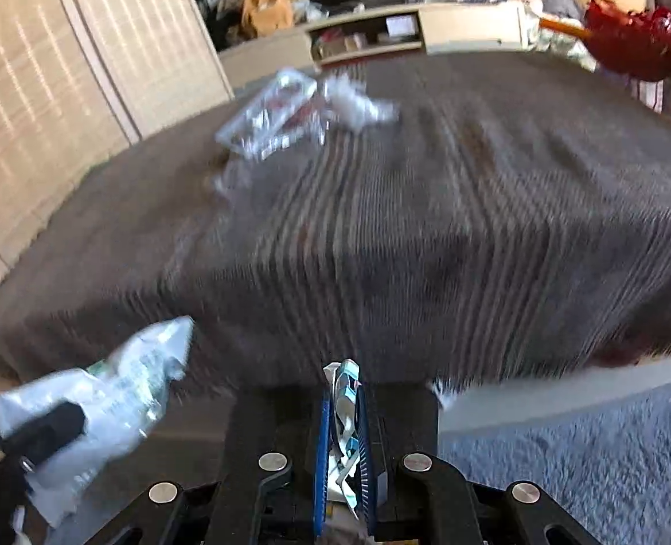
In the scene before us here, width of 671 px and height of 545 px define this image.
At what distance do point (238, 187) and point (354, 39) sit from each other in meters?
1.545

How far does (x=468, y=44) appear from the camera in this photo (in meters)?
1.255

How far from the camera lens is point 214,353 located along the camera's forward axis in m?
0.265

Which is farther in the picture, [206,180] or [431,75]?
[431,75]

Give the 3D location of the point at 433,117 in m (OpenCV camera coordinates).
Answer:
(0.089, -0.146, 0.298)

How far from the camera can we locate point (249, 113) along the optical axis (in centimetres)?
25.2

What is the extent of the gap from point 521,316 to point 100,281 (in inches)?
13.05

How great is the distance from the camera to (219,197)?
0.938 feet

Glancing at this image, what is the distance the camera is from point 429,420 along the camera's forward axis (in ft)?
0.857

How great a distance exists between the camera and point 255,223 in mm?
235

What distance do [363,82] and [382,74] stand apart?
4.7 centimetres

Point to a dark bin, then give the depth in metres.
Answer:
(249, 431), 0.293 metres

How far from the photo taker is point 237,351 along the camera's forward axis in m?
0.260

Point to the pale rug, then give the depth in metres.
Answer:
[599,477], 0.329 metres

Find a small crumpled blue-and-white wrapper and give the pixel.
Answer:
(343, 419)

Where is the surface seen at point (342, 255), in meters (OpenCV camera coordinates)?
(0.004, -0.009, 0.193)

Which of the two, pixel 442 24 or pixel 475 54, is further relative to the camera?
pixel 442 24

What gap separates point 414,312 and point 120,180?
1.611 ft

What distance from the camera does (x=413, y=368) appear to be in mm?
267

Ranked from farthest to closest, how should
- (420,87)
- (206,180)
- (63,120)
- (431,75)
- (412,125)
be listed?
(63,120), (431,75), (420,87), (206,180), (412,125)
